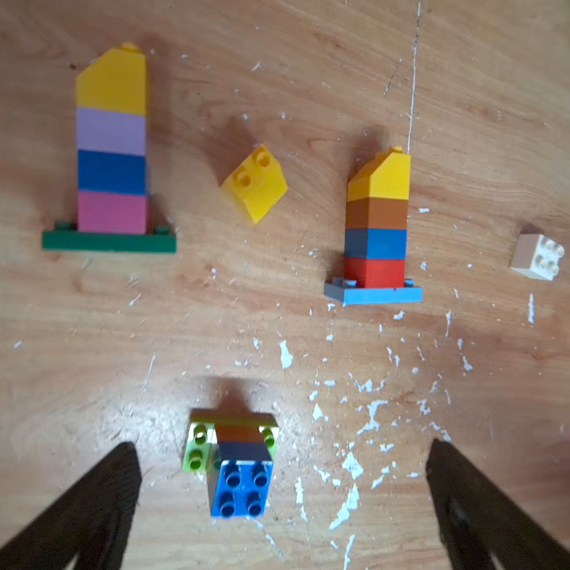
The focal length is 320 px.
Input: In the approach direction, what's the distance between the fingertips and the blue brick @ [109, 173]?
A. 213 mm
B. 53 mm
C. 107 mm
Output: C
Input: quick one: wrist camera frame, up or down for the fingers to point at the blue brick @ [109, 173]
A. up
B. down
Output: A
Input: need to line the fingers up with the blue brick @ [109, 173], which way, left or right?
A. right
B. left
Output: B
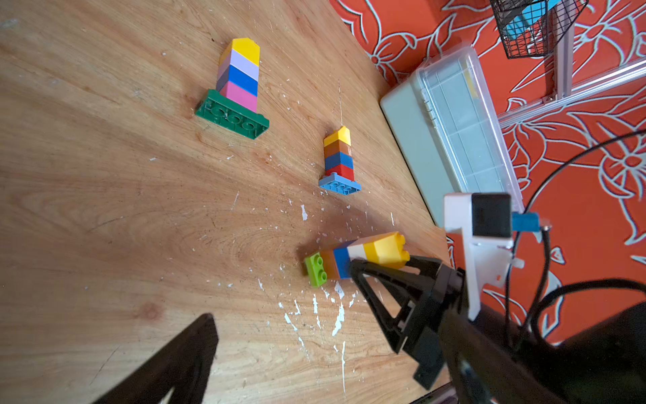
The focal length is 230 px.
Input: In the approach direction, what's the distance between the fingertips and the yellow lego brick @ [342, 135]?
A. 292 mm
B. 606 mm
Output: A
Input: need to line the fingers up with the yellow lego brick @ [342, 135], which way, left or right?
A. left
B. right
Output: B
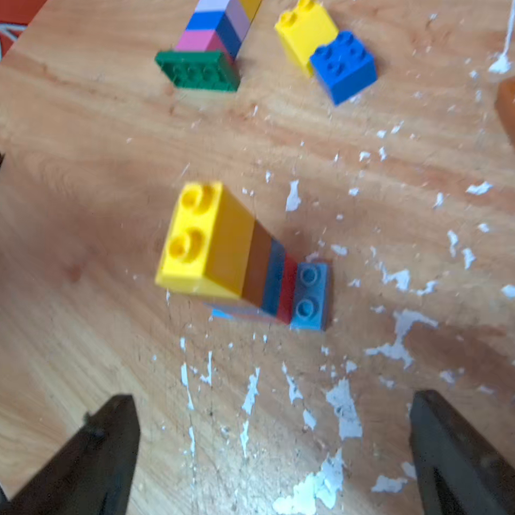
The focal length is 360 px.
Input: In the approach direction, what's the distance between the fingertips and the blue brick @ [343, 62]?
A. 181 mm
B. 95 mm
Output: A
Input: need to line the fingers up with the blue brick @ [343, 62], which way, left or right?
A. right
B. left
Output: A
